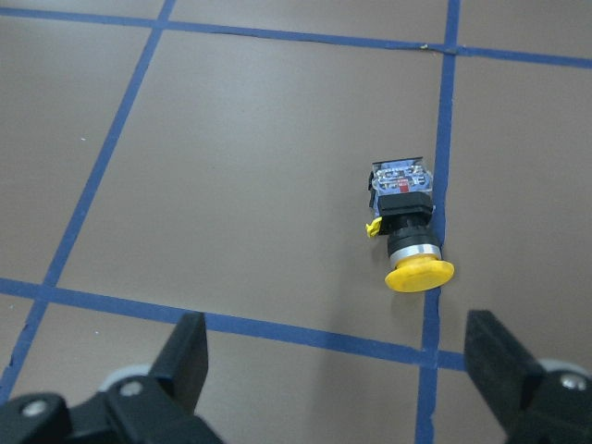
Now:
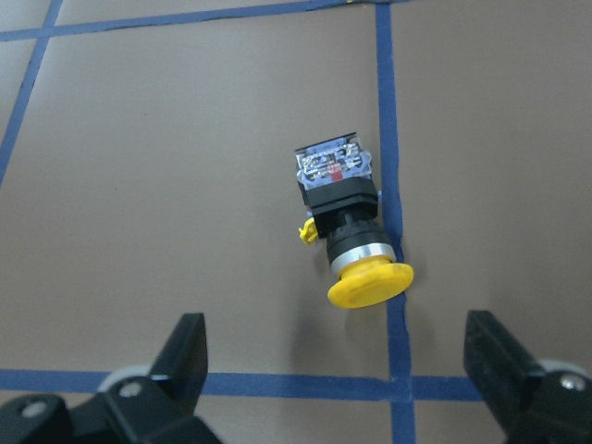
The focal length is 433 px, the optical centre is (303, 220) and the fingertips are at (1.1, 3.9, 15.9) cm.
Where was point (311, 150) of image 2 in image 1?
[385, 165]
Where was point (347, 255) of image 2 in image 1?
[405, 250]
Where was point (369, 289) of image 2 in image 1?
[421, 278]
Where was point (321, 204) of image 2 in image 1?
[389, 209]
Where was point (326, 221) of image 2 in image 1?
[388, 221]
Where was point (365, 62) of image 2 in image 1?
[430, 100]
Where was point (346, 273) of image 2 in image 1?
[402, 264]
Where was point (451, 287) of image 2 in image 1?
[477, 287]
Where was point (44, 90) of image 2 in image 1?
[156, 74]
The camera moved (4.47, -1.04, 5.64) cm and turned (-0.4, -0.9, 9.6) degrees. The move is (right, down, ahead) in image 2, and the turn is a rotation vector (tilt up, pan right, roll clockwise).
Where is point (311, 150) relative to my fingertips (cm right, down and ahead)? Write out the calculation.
Same point in image 1: (385, 165)
Lens distortion: small
Corrected for the turn = (385, 165) rotated by (0.4, 0.9, -9.6) degrees = (381, 148)
Disparity in x = 381 - 311 = 70 px
Pixels from centre = 381 - 303 = 78 px
Depth = (focal length · move right - pixels from centre · move ahead) / disparity = (433 · 4.47 - 78 · 5.64) / 70 = (1935.51 - 439.92) / 70 = 1495.59 / 70 = 21.4 cm
Right of the camera = (x - centre x) · depth / focal length = (311 - 303) · 21.4 / 433 = 0.4 cm
Down from the camera = (y - centre y) · depth / focal length = (150 - 220) · 21.4 / 433 = -3.5 cm
Offset = (right, down, depth) - fingertips = (0.4, -3.5, 21.4) - (1.1, 3.9, 15.9) = (-0.7, -7.4, 5.5) cm
Between the fingers? no
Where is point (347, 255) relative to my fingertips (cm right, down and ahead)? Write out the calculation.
Same point in image 1: (405, 250)
Lens distortion: small
Corrected for the turn = (405, 250) rotated by (0.4, 0.9, -9.6) degrees = (415, 229)
Disparity in x = 415 - 347 = 68 px
Pixels from centre = 415 - 303 = 112 px
Depth = (focal length · move right - pixels from centre · move ahead) / disparity = (433 · 4.47 - 112 · 5.64) / 68 = (1935.51 - 631.68) / 68 = 1303.83 / 68 = 19.2 cm
Right of the camera = (x - centre x) · depth / focal length = (347 - 303) · 19.2 / 433 = 2.0 cm
Down from the camera = (y - centre y) · depth / focal length = (255 - 220) · 19.2 / 433 = 1.6 cm
Offset = (right, down, depth) - fingertips = (2.0, 1.6, 19.2) - (1.1, 3.9, 15.9) = (0.9, -2.3, 3.3) cm
Between the fingers? no
